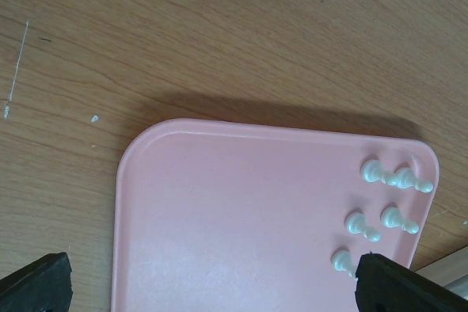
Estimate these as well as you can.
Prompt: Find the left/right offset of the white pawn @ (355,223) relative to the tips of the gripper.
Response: right by 101 mm

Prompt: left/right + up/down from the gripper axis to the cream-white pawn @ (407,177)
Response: right by 138 mm; down by 31 mm

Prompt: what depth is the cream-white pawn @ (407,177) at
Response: 219 mm

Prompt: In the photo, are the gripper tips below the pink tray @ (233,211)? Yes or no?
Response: yes

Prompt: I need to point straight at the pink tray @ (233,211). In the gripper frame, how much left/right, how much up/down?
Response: right by 12 mm; down by 39 mm

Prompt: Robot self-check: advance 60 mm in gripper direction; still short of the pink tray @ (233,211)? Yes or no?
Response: yes

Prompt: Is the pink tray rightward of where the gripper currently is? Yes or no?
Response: yes

